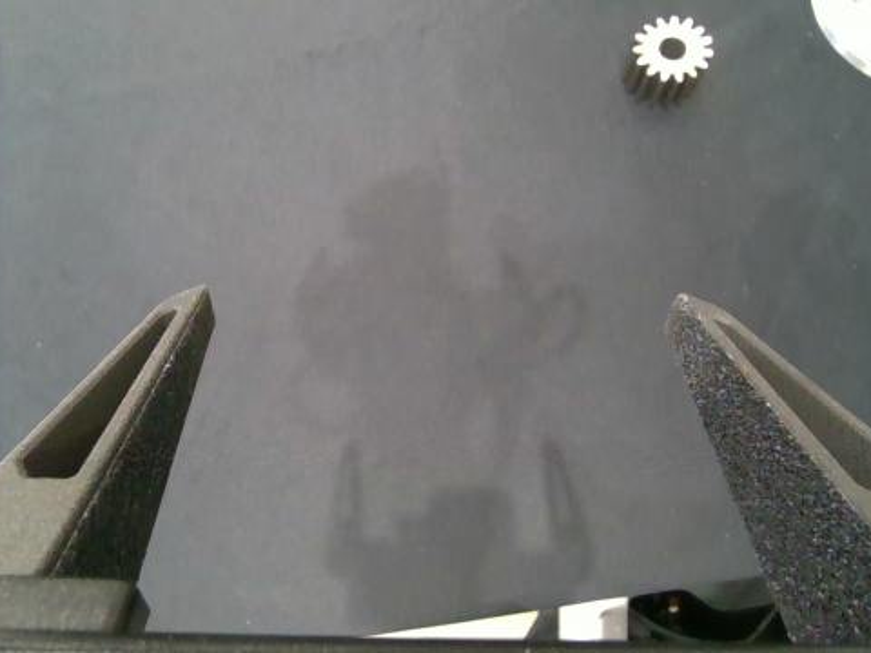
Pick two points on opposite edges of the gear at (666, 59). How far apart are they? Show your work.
Actual size ≈ 4.1 cm
Edge pixels: (631, 48), (702, 71)
Apparent size = √((702 − 631)² + (71 − 48)²) = 75 px
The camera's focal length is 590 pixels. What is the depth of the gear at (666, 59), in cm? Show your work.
Depth = focal length × actual size ÷ apparent size = 590 × 4.1 ÷ 75 = 32.3 cm
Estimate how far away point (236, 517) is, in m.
0.326
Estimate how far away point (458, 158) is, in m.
0.359
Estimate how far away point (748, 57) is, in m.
0.353
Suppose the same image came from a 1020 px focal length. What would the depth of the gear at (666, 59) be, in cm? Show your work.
Depth = focal length × actual size ÷ apparent size = 1020 × 4.1 ÷ 75 = 55.8 cm
